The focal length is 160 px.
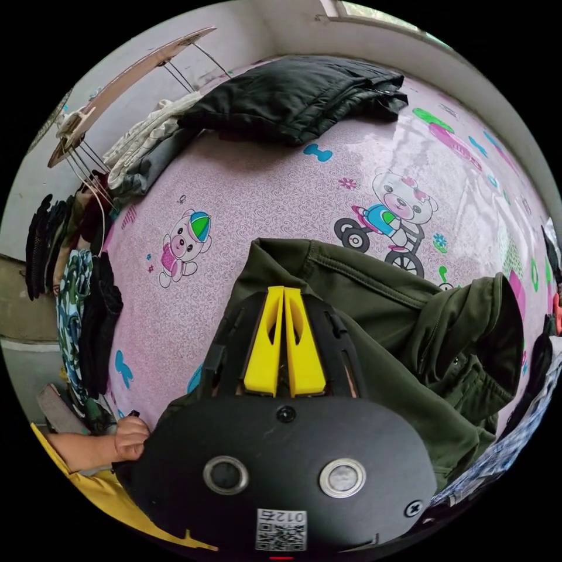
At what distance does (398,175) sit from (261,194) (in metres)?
0.192

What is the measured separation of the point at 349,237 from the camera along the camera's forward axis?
6.45 inches

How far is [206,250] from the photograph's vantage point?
0.200 m

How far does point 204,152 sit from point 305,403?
40.9 centimetres

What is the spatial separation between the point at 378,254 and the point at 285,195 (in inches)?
5.14

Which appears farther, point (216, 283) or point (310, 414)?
point (216, 283)

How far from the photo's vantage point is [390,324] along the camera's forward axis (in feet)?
0.447

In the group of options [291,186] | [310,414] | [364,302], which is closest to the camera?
[310,414]

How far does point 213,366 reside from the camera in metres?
0.063

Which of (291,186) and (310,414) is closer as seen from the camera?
(310,414)

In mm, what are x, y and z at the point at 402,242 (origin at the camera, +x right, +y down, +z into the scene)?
(133, -49, 150)

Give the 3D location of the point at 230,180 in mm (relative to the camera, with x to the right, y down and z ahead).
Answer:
(-80, -161, 212)

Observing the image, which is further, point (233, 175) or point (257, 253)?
point (233, 175)

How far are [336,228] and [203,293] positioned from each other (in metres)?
0.176

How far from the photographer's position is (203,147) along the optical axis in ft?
0.826

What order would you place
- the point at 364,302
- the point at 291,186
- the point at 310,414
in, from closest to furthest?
the point at 310,414, the point at 364,302, the point at 291,186

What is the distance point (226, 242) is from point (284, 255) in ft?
0.280

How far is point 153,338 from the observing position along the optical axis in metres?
0.203

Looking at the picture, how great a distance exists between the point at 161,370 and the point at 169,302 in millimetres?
110

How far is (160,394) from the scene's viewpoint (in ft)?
0.617

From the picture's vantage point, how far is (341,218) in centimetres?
16.8

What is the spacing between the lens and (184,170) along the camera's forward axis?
0.250m

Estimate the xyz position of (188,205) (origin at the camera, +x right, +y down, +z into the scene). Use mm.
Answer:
(-157, -133, 225)
